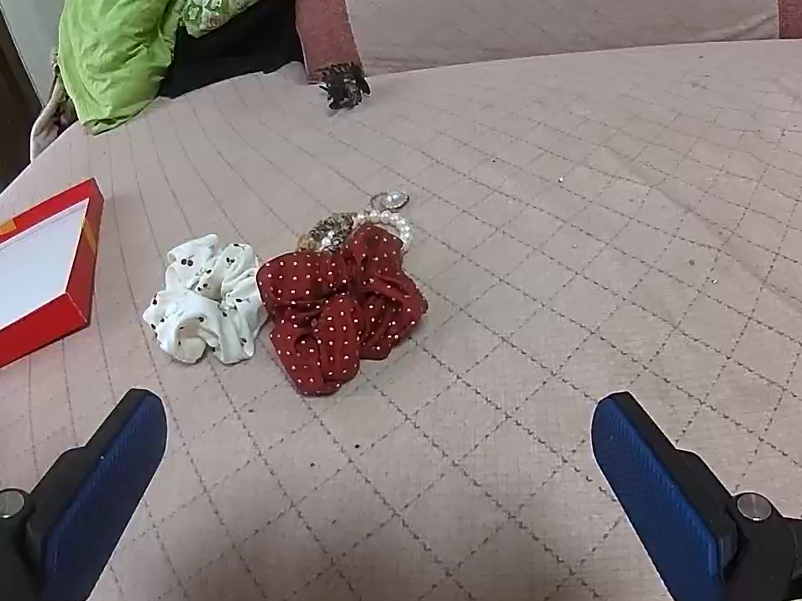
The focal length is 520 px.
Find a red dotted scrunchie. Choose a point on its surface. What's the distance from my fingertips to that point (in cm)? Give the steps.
Where the fingertips would meet: pixel (384, 387), depth ~ 12.9 cm
Red dotted scrunchie: pixel (338, 310), depth ~ 26.5 cm
Forward = object depth - fingertip depth = 26.5 - 12.9 = 13.6 cm
Right of the fingertips ~ -2.3 cm
Down from the fingertips ~ -0.3 cm
Straight-line distance = sqrt(forward**2 + right**2 + down**2) = sqrt(13.6**2 + (-2.3)**2 + (-0.3)**2) = 13.8 cm
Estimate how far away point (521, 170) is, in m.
0.40
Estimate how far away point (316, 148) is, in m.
0.52
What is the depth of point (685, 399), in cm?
20.2
